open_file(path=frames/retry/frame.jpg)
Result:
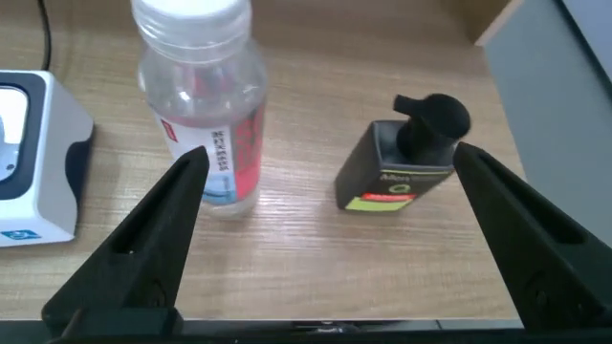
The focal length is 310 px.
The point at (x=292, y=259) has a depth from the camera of 10.1 inches.
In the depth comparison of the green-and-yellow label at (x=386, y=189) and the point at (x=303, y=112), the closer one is the green-and-yellow label at (x=386, y=189).
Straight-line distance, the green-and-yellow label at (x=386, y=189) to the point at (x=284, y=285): 4.4 inches.
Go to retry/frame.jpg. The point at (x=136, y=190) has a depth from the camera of 10.0 inches.
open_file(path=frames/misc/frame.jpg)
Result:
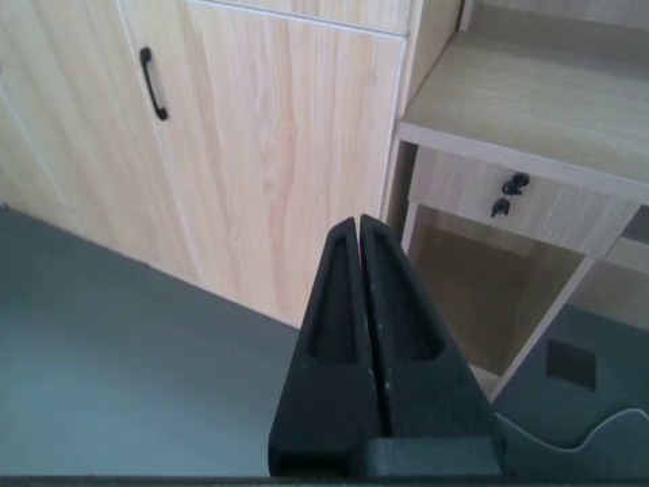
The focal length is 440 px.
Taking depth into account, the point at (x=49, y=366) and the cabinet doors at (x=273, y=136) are 34.0 inches apart.
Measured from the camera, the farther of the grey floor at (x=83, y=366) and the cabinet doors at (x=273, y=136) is the grey floor.
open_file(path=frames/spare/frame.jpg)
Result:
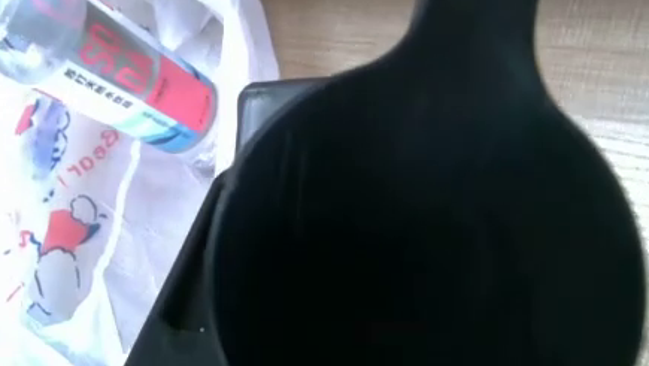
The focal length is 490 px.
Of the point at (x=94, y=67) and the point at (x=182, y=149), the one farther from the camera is the point at (x=182, y=149).
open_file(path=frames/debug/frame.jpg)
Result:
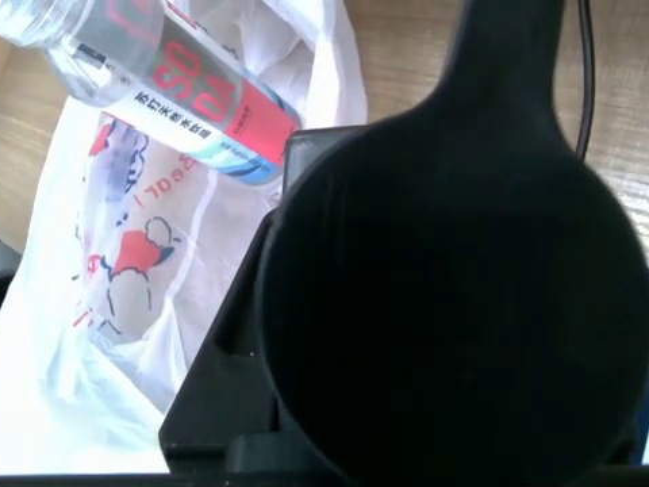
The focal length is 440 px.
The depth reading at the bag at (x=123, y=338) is 13.7 inches.
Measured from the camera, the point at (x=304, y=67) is 12.7 inches away.
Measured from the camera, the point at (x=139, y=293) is 13.8 inches away.
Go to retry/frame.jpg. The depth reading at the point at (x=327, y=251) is 10.4 inches.
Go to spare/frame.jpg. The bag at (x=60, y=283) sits 14.2 inches from the camera.
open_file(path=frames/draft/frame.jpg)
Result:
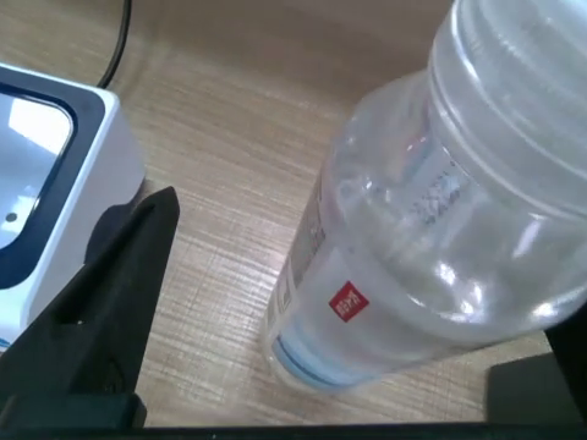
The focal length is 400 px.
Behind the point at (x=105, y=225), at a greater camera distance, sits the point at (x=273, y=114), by 3.2 inches.
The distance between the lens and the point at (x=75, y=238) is 6.1 inches.
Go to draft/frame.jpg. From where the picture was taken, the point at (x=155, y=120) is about 9.5 inches away.
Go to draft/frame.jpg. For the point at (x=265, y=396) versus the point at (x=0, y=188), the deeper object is the point at (x=265, y=396).
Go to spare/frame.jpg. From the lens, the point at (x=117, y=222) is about 14.3 inches away.
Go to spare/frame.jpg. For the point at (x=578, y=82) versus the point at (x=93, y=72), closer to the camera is the point at (x=93, y=72).
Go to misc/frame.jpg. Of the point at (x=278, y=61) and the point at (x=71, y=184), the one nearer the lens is the point at (x=278, y=61).
